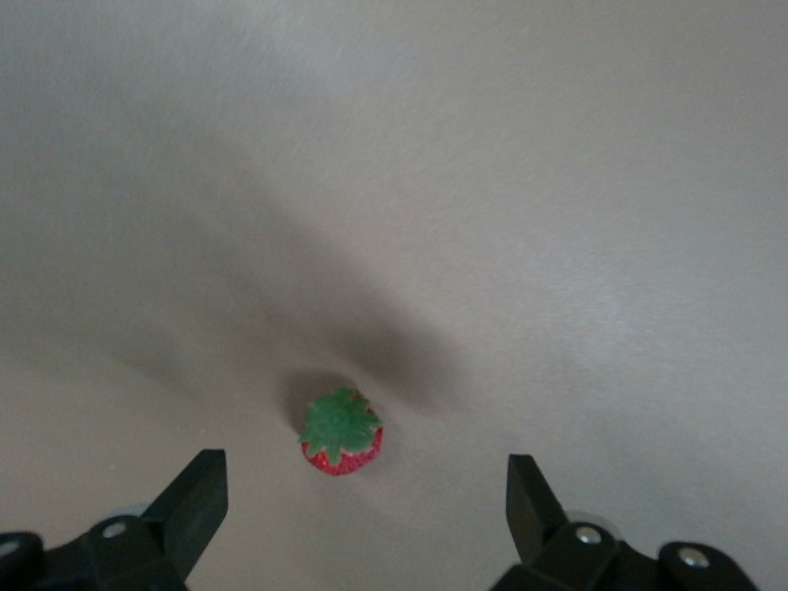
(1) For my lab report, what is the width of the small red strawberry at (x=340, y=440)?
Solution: Roughly 1.2 in.
